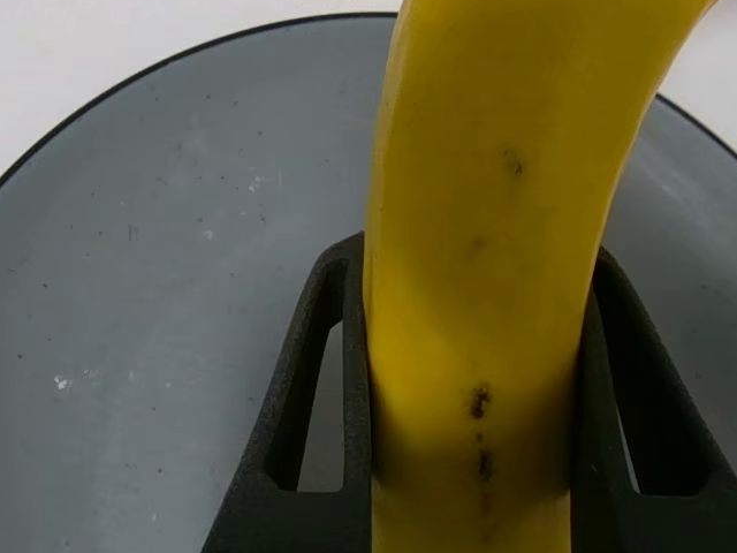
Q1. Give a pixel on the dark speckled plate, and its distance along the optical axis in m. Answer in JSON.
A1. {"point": [85, 357], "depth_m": 0.173}

